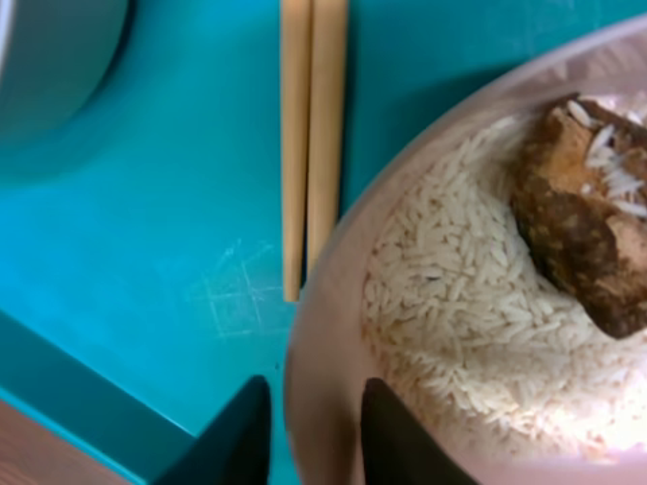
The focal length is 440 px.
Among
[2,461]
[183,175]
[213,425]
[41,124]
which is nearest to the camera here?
[213,425]

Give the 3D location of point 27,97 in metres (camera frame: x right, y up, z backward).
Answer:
(-0.053, 0.026, -0.076)

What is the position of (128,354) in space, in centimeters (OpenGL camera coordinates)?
(-6.2, -3.6, -13.7)

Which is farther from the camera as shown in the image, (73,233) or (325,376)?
(73,233)

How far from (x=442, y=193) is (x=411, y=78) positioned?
2.8 cm

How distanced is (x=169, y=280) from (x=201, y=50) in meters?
0.063

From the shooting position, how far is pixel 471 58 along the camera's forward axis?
0.096 metres

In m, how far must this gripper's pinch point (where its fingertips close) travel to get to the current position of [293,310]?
0.032

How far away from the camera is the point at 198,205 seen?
0.117 metres

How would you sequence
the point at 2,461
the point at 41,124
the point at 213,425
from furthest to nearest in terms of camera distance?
the point at 2,461 > the point at 41,124 > the point at 213,425

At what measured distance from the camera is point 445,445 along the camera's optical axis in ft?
0.350

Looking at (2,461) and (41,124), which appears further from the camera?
(2,461)

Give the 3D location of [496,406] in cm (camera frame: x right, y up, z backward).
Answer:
(4.1, -3.9, -10.4)

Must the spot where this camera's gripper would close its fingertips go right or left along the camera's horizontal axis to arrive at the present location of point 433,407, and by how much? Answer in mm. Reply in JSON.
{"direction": "right", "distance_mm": 28}

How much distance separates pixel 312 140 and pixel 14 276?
0.105 metres

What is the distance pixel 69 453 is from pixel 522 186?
17.2cm

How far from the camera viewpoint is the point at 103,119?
0.370 ft

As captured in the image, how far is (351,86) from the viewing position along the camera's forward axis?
0.101 metres

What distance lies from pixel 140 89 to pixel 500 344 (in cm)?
10.6

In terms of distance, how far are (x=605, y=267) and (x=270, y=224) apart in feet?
0.245

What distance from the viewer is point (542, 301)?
9.3 cm

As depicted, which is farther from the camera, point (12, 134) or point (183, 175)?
point (183, 175)

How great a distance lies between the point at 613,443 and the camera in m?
0.107

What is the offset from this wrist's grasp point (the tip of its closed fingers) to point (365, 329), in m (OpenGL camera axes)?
(0.012, 0.015, -0.006)

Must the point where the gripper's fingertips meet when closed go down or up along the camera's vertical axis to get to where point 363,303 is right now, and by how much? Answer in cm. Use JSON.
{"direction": "up", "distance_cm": 2.1}

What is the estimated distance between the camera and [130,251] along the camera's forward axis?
12.5 cm

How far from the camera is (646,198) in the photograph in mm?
76
